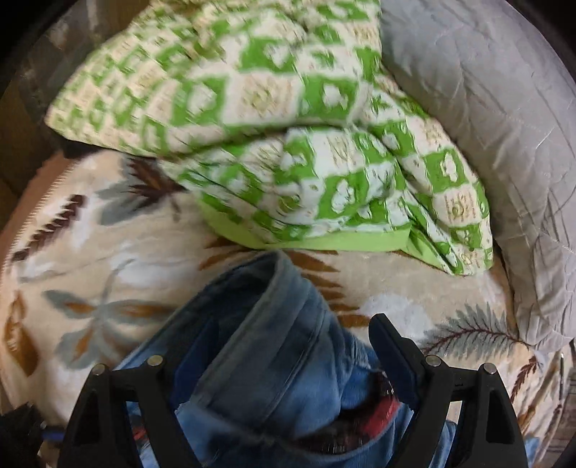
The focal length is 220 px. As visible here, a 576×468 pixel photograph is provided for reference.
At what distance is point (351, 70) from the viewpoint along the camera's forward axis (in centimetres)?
11.7

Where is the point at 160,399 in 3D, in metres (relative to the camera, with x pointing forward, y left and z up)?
(0.049, 0.041, -0.045)

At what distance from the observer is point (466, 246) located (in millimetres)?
178

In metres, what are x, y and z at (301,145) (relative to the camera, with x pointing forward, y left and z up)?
(0.149, -0.007, 0.080)

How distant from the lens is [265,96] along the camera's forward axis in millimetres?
117

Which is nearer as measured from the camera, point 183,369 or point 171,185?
point 183,369

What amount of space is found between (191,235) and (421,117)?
0.237m

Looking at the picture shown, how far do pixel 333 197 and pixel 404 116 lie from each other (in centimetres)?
11.3

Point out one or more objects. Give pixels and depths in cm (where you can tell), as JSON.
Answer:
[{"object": "blanket", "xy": [90, 270]}, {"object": "grey quilted cover", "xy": [486, 126]}, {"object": "green-and-white checked quilt", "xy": [288, 126], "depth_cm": 14.2}]

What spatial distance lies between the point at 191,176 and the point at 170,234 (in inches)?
2.20

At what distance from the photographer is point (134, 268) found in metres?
0.150

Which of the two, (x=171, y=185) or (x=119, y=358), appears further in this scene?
(x=171, y=185)

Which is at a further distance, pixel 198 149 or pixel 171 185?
pixel 171 185

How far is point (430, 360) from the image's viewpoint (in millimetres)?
66

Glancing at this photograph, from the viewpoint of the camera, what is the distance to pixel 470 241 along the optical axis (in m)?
0.173

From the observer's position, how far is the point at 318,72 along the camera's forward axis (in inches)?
4.43

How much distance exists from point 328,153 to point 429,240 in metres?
0.129

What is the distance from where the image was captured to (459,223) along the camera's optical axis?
0.558 feet
